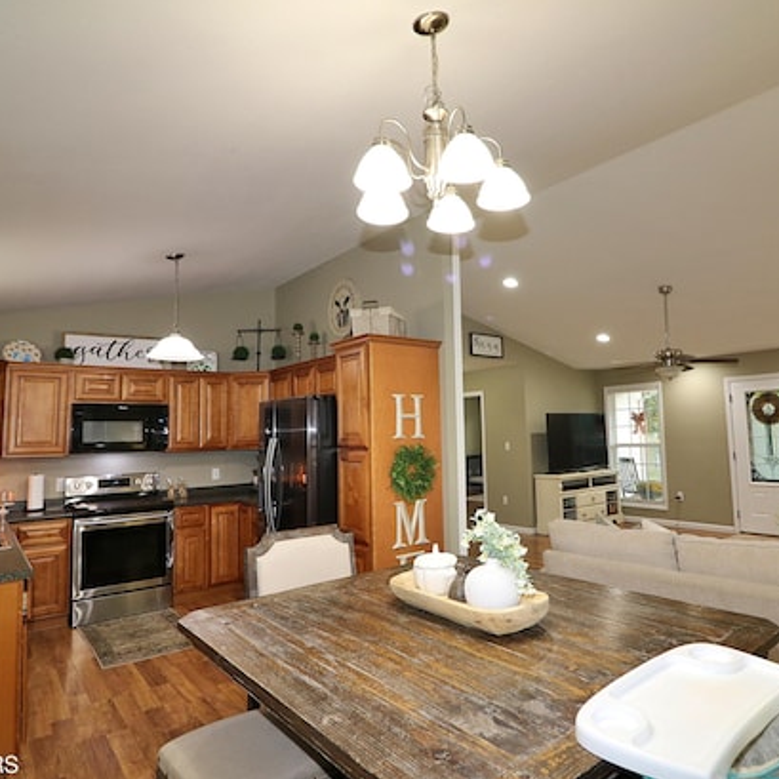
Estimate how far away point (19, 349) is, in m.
4.508
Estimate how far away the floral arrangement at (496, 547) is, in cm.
169.2
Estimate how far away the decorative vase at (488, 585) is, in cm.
161.5
